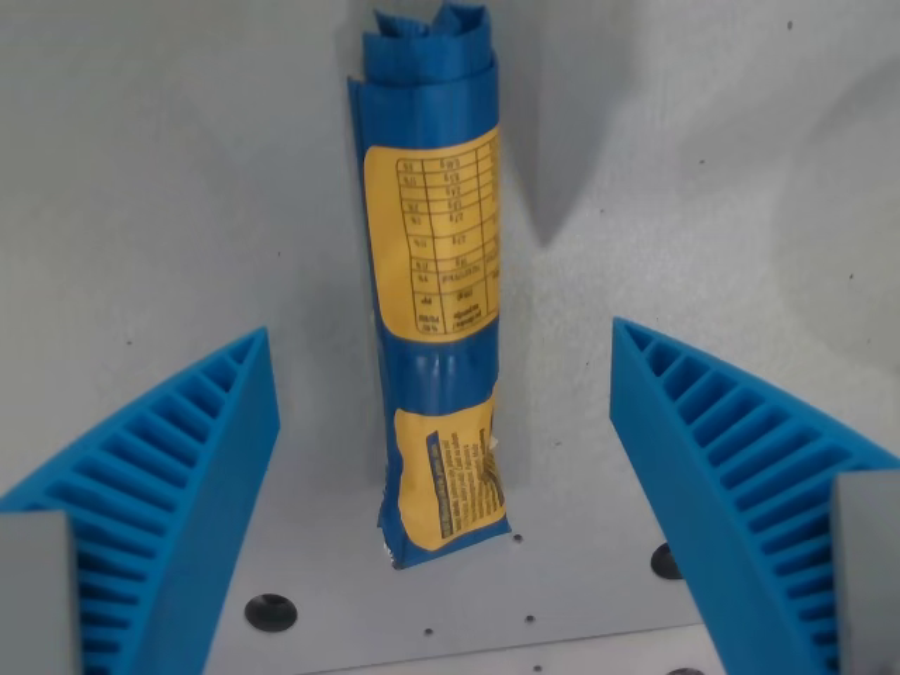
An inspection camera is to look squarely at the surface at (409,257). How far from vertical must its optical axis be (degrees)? 22
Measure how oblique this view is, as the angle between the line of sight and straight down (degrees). 28
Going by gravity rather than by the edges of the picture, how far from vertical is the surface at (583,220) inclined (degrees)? 90
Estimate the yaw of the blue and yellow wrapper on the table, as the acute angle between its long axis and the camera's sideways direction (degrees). 87
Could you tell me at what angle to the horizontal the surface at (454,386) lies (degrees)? 11
